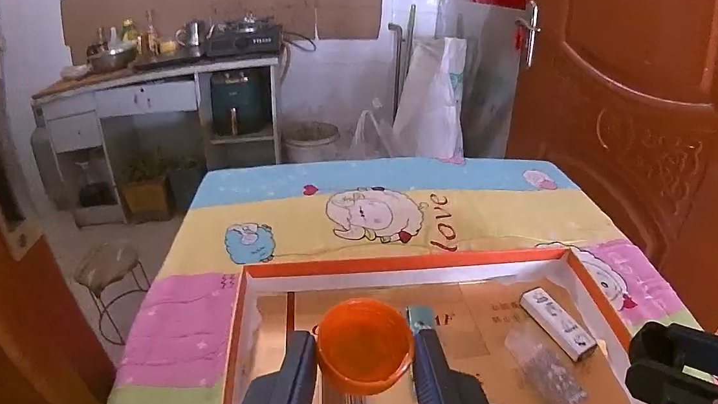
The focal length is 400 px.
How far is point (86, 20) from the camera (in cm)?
152.8
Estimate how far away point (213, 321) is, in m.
0.305
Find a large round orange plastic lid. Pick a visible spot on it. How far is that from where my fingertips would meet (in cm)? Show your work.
Where the fingertips would meet: at (365, 342), depth ~ 13.1 cm
Large round orange plastic lid: at (364, 340), depth ~ 12.1 cm
Ahead = object depth - fingertip depth = 12.1 - 13.1 = -1.0 cm
Right of the fingertips ~ 0.0 cm
Down from the fingertips ~ -0.3 cm
Straight-line distance = sqrt(ahead**2 + right**2 + down**2) = sqrt((-1.0)**2 + 0.0**2 + (-0.3)**2) = 1.0 cm
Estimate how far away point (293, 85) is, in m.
1.945
